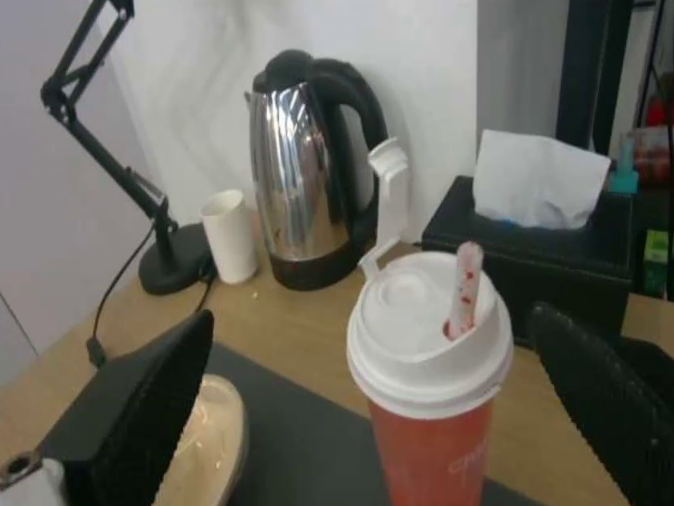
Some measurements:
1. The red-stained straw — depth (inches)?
7.2
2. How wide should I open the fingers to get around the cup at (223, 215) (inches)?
2.6
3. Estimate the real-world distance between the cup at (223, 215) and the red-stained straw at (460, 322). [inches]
18.2
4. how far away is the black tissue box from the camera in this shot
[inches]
14.6
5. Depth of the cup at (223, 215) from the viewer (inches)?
22.7
